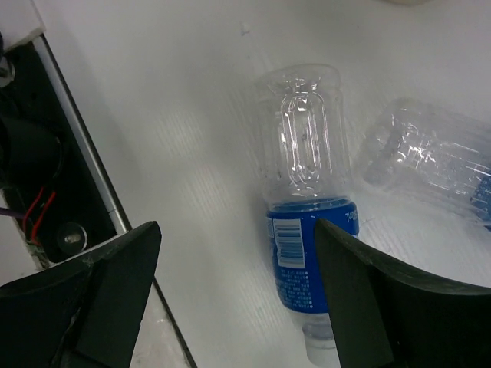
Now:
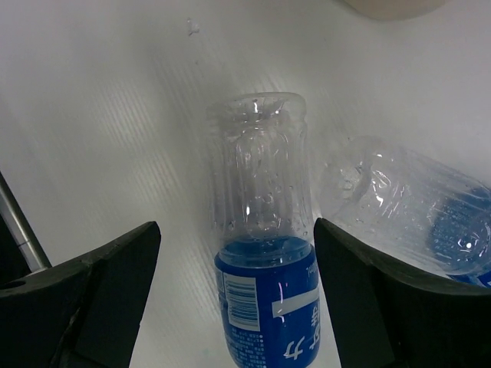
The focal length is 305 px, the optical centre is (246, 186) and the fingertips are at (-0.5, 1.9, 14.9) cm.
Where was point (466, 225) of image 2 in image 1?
out of view
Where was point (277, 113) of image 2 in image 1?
[314, 83]
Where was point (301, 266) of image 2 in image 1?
[341, 212]
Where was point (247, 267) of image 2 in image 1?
[293, 212]
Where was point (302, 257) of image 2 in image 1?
[342, 205]
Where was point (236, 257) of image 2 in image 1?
[283, 204]
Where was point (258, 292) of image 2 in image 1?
[303, 232]
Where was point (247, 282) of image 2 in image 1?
[293, 223]
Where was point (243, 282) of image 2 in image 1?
[290, 224]
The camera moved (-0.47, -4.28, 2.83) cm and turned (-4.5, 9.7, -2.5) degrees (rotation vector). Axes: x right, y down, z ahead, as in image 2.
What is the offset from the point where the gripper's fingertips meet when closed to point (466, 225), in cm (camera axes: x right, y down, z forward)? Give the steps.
Same point in image 1: out of view, so can't triangulate
Depth by eye ≈ 21.2 cm
Right of the camera ≈ 15.5 cm
Down from the camera ≈ 2.8 cm
From the fingertips = (right, down, depth) - fingertips = (15.5, 2.8, 21.2) - (-0.5, 1.9, 14.9) = (16.0, 0.9, 6.3) cm
If I closed now, would that point be between the fingertips? no
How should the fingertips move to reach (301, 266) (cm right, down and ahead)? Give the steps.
Same point in image 1: (341, 212)
Lens distortion: small
Corrected for the turn = (341, 212) rotated by (4.5, -9.7, 2.5) degrees = (286, 190)
Shift in y = 190 - 266 = -76 px
Pixels from centre = 190 - 186 = 4 px
Depth = (focal length × move down - pixels from centre × move ahead) / shift = (305 × (-4.28) - 4 × 2.83) / (-76) = (-1305.4 - 11.32) / (-76) = -1316.72 / (-76) = 17.3 cm
Right of the camera = (x - centre x) × depth / focal length = (301 - 246) × 17.3 / 305 = 3.1 cm
Down from the camera = (y - centre y) × depth / focal length = (266 - 186) × 17.3 / 305 = 4.5 cm
From the fingertips = (right, down, depth) - fingertips = (3.1, 4.5, 17.3) - (-0.5, 1.9, 14.9) = (3.6, 2.6, 2.4) cm
If I closed now, would that point be between the fingertips? no
